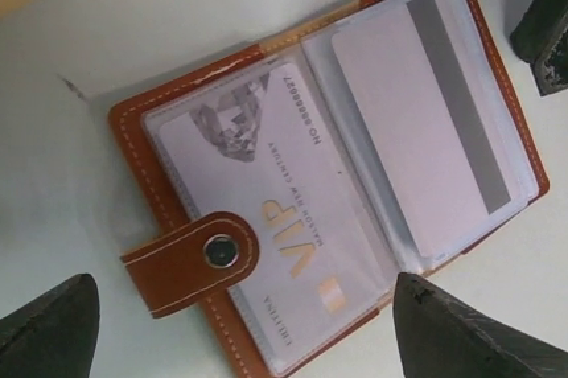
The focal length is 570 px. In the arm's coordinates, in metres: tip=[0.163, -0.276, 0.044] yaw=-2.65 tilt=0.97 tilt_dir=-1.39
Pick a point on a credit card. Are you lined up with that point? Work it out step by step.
Credit card: pixel (254, 163)
Going straight down, the gripper lands at: (228, 285)
Offset right in the picture ≈ 0.016 m
Offset up in the picture ≈ 0.038 m
Picture right, in the arm's axes = (cos(yaw), sin(yaw)) = (cos(-2.65), sin(-2.65)) = (-0.882, -0.472)
Picture up, in the arm's axes = (-sin(yaw), cos(yaw)) = (0.472, -0.882)
Move = offset right × picture right + offset up × picture up = 0.016 × (-0.882, -0.472) + 0.038 × (0.472, -0.882) = (0.004, -0.041) m
Target = tip + move = (0.163, -0.276) + (0.004, -0.041) = (0.167, -0.317) m
Distance to move = √(0.004² + (-0.041)²) = 0.041 m
Lined up (within 0.02 m)? 0.041 ≥ 0.02, so no
